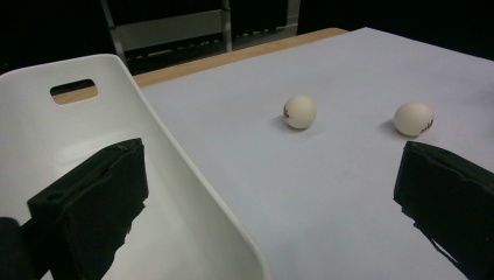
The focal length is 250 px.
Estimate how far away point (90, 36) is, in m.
1.491
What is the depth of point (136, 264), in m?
0.183
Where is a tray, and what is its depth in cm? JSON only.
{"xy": [189, 242], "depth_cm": 19.6}
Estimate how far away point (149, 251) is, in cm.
19.1
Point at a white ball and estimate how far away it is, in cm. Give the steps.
Location: (414, 114)
Edges: (414, 102), (414, 135)
Size in pixels = 135 - 102 = 33 px
Physical size ≈ 3.9 cm
Distance = focal length * physical size / size in pixels = 250 * 3.9 / 33 = 29.5 cm
